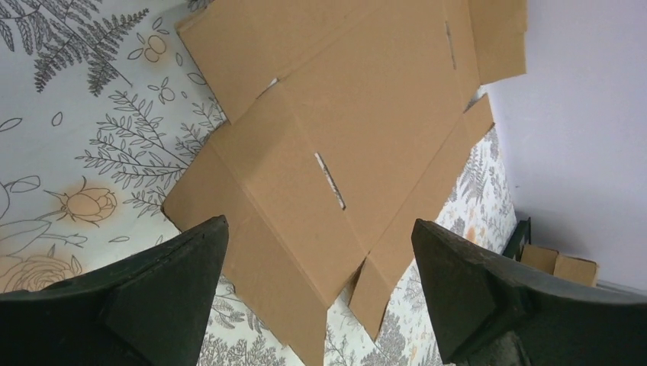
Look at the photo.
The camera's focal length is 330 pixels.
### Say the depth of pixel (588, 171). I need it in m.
About 0.57m.

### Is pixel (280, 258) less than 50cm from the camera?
Yep.

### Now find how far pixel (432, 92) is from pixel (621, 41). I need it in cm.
The distance is about 24cm.

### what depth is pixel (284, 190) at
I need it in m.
Roughly 0.23m from the viewpoint.

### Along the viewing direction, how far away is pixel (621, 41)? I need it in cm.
Approximately 39cm.

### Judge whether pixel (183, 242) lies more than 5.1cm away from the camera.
Yep.

